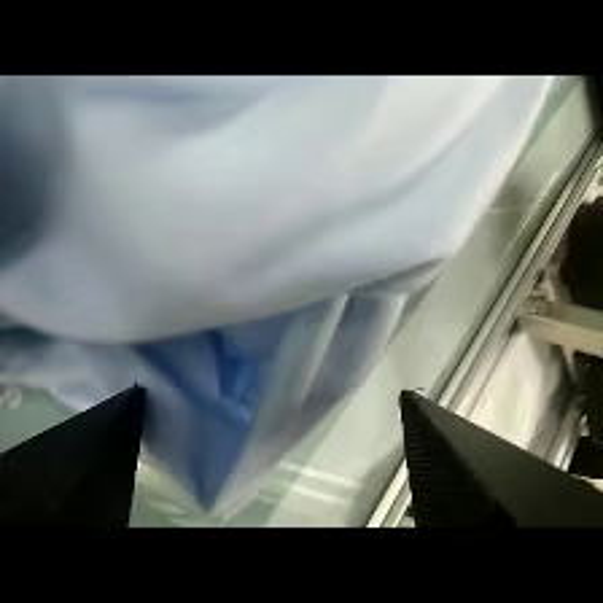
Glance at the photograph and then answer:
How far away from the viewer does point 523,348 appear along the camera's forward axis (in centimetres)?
45.8

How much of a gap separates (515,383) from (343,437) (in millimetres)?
185

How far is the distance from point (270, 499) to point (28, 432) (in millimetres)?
120

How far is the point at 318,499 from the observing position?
1.006 ft

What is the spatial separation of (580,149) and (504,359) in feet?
0.829

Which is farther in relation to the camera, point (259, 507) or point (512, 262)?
point (512, 262)

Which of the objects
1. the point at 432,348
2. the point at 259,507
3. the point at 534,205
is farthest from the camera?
the point at 534,205

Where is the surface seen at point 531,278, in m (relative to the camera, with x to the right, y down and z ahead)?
(0.182, -0.024, 0.469)

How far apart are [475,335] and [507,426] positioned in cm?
7.4

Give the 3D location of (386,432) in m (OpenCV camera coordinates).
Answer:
(0.056, 0.064, 0.346)

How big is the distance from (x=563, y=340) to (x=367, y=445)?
0.612 feet

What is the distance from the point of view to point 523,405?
46.0 cm

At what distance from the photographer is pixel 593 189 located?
1.849 feet

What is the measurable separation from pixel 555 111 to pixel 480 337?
9.45 inches

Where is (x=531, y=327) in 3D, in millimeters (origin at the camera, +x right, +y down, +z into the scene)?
(176, 11, 454)

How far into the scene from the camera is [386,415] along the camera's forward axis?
1.137ft

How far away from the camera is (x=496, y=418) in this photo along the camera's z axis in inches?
16.99

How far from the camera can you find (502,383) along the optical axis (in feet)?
1.427

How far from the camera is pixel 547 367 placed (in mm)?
488

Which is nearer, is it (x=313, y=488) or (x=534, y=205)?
(x=313, y=488)

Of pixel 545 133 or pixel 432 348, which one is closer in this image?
pixel 432 348

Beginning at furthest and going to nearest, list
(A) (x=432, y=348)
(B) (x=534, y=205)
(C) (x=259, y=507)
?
(B) (x=534, y=205) > (A) (x=432, y=348) > (C) (x=259, y=507)

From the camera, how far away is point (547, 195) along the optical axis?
0.521 m
